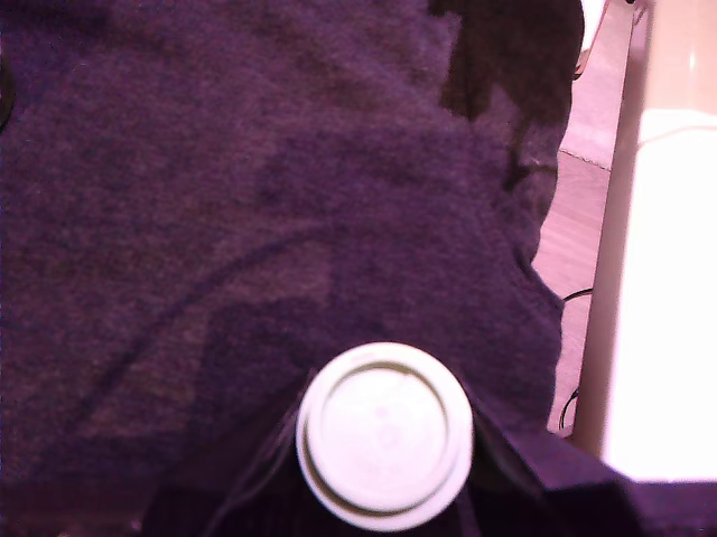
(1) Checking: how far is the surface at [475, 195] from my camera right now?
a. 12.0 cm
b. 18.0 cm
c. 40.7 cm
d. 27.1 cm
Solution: b
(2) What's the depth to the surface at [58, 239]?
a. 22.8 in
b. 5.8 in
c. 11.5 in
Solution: b
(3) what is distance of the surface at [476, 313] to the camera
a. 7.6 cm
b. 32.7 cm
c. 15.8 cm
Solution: c
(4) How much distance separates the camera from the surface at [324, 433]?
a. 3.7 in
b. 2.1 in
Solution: a
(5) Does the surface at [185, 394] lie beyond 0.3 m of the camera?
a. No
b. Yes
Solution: a
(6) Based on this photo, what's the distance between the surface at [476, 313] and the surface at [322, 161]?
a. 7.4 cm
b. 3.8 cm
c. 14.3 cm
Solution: a
